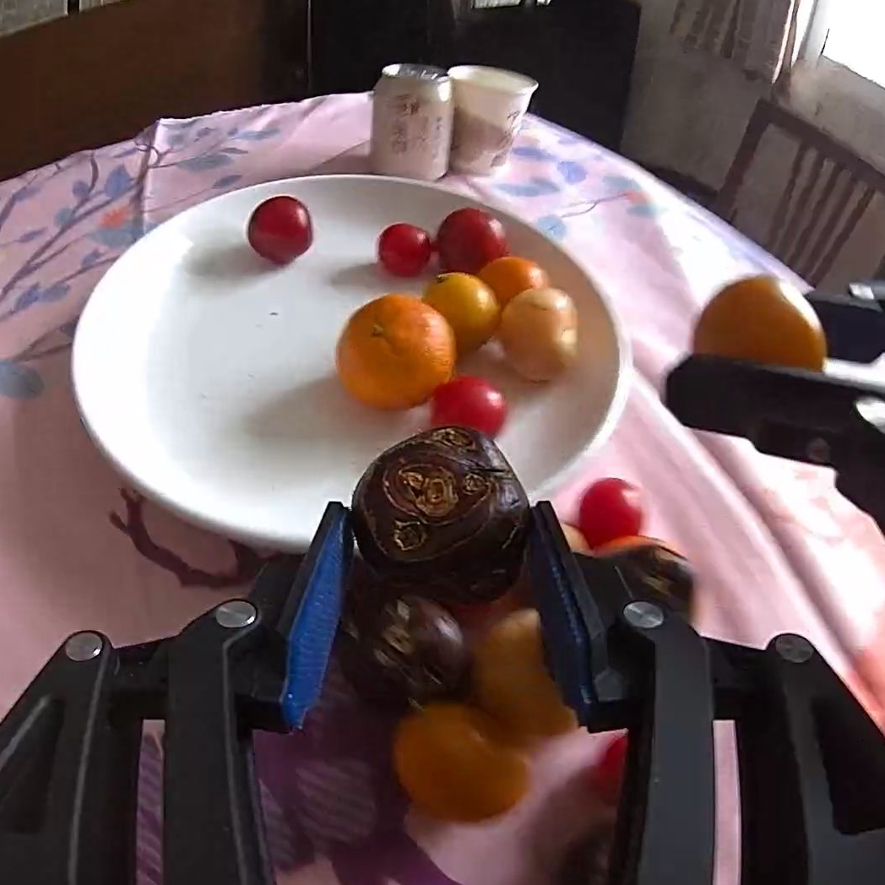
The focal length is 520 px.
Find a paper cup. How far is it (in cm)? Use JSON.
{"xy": [488, 97], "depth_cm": 36.3}
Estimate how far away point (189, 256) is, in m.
0.266
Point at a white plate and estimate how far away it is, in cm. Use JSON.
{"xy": [207, 387], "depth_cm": 21.9}
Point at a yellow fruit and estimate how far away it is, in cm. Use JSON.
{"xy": [465, 299], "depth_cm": 22.8}
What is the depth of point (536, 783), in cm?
13.0
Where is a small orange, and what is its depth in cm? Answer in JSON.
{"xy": [394, 349], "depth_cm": 19.7}
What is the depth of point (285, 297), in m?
0.269
